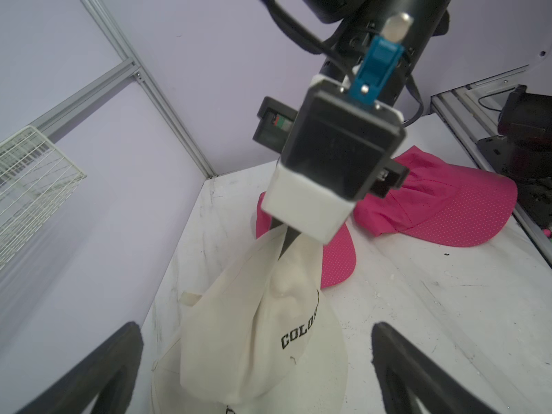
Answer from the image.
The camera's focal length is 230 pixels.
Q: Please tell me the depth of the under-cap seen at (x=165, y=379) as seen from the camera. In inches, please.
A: Roughly 11.9in
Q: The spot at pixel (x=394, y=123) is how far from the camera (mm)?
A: Roughly 69mm
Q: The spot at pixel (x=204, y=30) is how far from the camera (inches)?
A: Roughly 22.7in
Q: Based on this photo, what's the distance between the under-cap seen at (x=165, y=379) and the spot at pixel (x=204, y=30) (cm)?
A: Roughly 69.6cm
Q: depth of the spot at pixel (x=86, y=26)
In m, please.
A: Roughly 0.519m
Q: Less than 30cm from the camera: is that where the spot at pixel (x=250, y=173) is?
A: No
